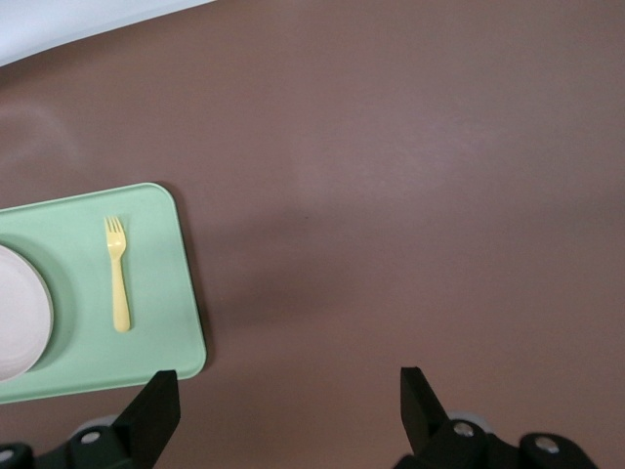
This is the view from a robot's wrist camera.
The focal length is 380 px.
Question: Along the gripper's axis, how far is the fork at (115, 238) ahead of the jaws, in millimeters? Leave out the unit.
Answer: 339

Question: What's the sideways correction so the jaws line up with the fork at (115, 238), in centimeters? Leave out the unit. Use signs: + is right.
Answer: -24.9

